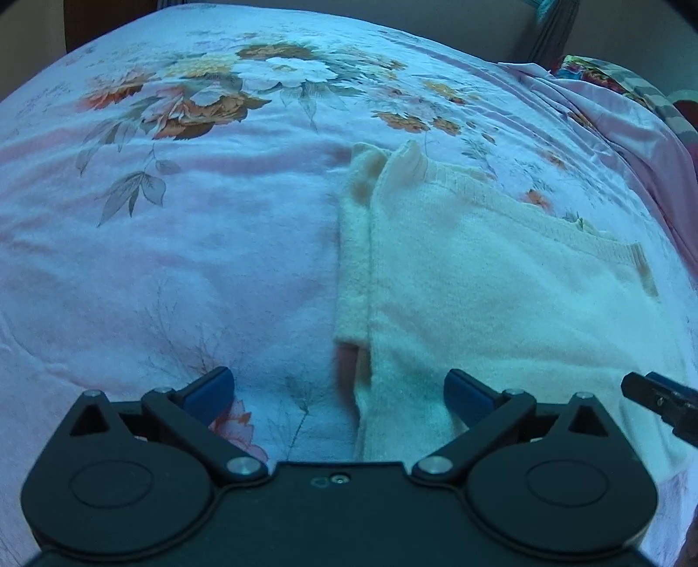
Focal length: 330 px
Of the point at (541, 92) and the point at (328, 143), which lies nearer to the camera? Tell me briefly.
the point at (328, 143)
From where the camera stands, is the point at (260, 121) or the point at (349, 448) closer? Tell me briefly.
The nearer one is the point at (349, 448).
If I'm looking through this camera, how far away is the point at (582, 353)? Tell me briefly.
Maybe 18.7 centimeters.
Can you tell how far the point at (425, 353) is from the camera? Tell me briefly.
Around 15.2 centimeters.
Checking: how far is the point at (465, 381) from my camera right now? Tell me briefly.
About 11.8 centimeters.
